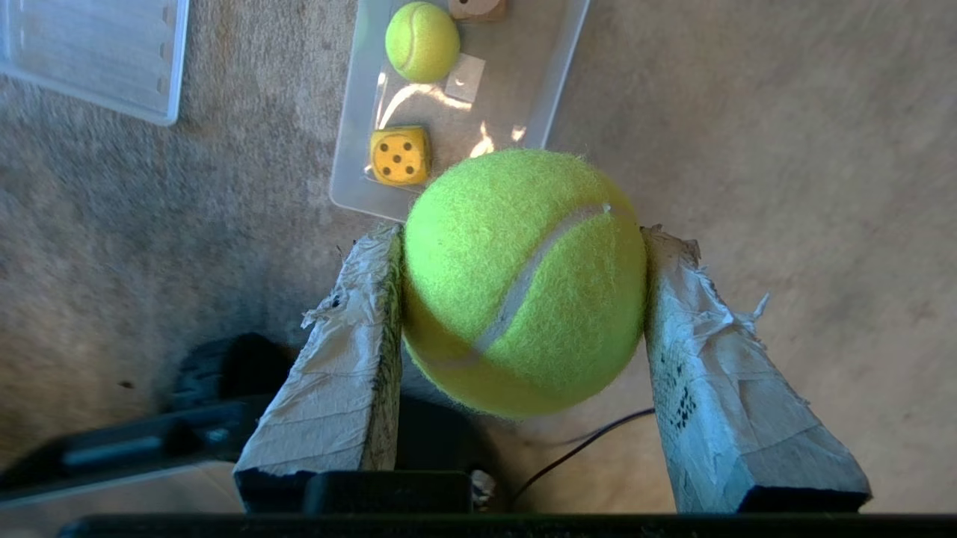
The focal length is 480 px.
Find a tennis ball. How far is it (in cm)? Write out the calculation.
Pixel: (420, 32)
Edge pixels: (385, 42), (459, 42)
Span in the image = 459 − 385 = 74 px
Actual span ≈ 6.3 cm
Distance from the camera = focal length × actual span ÷ span in the image = 480 × 6.3 ÷ 74 = 40.9 cm
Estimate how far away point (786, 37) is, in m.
0.448
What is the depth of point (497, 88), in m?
0.470
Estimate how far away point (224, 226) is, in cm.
52.8
